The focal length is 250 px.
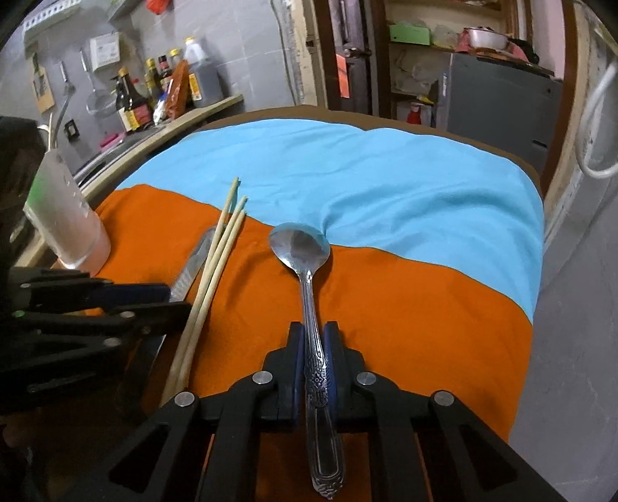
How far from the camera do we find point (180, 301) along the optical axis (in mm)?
151

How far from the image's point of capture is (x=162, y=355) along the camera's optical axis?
124mm

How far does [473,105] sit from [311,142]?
0.80 m

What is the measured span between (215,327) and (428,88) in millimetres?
1856

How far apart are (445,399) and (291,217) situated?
0.516ft

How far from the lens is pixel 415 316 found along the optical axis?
123 mm

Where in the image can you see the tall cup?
(65,220)

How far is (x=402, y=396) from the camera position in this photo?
6.6cm

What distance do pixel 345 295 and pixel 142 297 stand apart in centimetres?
13.2

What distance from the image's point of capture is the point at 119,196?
267mm

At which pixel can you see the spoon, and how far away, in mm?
(309, 278), 145 mm

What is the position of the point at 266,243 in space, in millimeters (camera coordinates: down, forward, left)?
(-5, 175, 30)

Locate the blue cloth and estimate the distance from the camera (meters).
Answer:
(374, 171), 0.198 meters

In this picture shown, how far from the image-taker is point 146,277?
0.553 feet

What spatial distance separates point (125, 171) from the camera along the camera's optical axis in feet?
1.45

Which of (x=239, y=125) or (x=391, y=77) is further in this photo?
(x=391, y=77)

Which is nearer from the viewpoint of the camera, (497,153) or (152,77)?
(497,153)

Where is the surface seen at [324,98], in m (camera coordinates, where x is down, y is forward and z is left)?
(-0.438, 0.625, -0.044)

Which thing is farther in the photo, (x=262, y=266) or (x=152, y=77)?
(x=152, y=77)

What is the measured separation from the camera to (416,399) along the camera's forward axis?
0.07 meters
